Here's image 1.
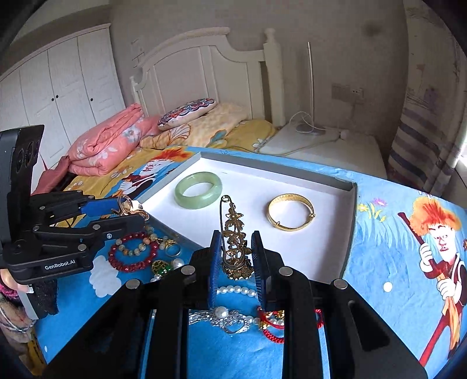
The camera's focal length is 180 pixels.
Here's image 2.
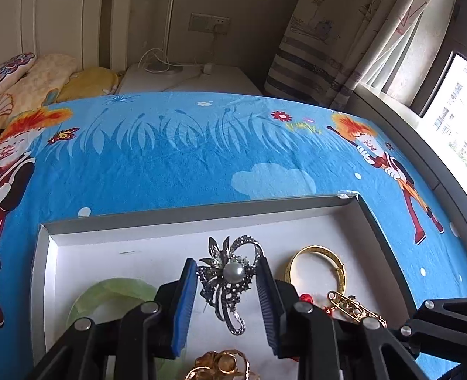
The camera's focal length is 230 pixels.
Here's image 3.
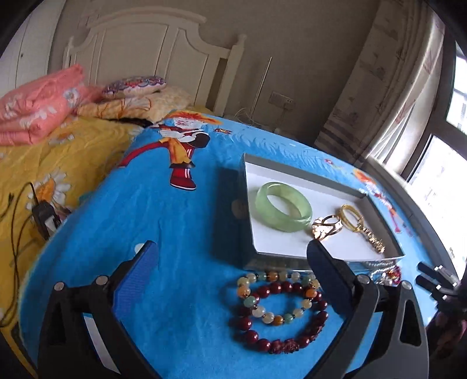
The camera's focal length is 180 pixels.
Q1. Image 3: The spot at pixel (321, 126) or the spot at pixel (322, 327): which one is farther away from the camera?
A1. The spot at pixel (321, 126).

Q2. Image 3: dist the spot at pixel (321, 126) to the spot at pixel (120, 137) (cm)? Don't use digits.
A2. One hundred twenty-five centimetres.

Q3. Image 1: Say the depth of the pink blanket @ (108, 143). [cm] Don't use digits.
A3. Eighty-five centimetres.

